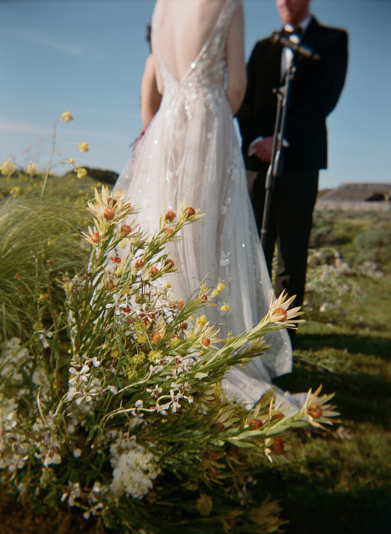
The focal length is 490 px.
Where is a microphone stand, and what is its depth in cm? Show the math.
Pixel: (281, 126)
Edge pixels: (263, 250), (294, 41)
Span in pixels = √((294 − 263)² + (250 − 41)²) = 211 px
True span ≈ 93.7 cm
Depth = focal length × true span ÷ span in pixels = 490 × 93.7 ÷ 211 = 217.6 cm
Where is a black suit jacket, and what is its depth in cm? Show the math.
Pixel: (303, 98)
Edge pixels: (260, 170), (321, 25)
Span in pixels = √((321 − 260)² + (170 − 25)²) = 157 px
True span ≈ 75.1 cm
Depth = focal length × true span ÷ span in pixels = 490 × 75.1 ÷ 157 = 234.4 cm
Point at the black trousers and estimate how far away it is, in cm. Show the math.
Pixel: (287, 226)
Edge pixels: (286, 173), (293, 305)
Span in pixels = √((293 − 286)² + (305 − 173)²) = 132 px
True span ≈ 66.7 cm
Depth = focal length × true span ÷ span in pixels = 490 × 66.7 ÷ 132 = 247.6 cm
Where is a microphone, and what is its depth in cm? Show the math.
Pixel: (295, 45)
Edge pixels: (272, 34), (320, 57)
Span in pixels = √((320 − 272)² + (57 − 34)²) = 53 px
True span ≈ 23.7 cm
Depth = focal length × true span ÷ span in pixels = 490 × 23.7 ÷ 53 = 219.1 cm
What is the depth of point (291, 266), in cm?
248.8
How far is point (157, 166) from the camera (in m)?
1.98
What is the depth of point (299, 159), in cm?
240.9
